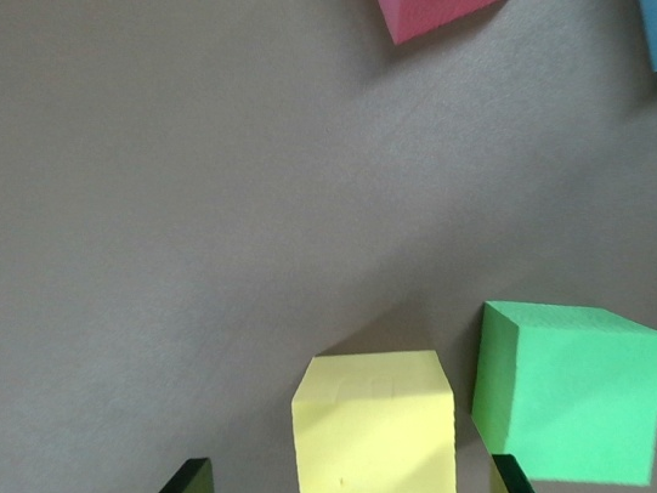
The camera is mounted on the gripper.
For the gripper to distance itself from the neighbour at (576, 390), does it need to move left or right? left
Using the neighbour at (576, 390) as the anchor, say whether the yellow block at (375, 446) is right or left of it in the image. left
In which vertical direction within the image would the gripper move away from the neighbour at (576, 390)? down
